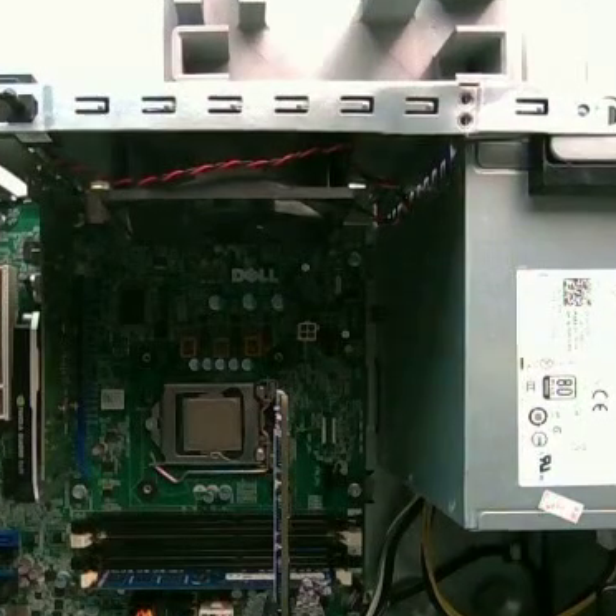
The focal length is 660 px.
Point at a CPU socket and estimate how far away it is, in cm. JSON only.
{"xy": [207, 423], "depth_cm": 37.0}
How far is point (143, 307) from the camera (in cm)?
37.4
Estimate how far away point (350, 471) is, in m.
0.377
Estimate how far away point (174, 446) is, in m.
0.371
